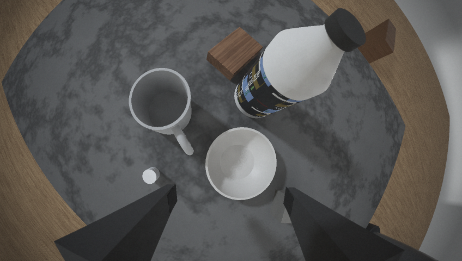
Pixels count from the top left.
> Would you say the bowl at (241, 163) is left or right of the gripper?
Right
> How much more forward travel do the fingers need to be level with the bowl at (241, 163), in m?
0.119 m
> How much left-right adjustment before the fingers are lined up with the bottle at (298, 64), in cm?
Right by 5.3 cm
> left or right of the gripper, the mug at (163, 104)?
Left
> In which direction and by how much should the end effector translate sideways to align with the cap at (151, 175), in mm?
Left by 109 mm
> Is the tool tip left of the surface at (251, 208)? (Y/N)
Y
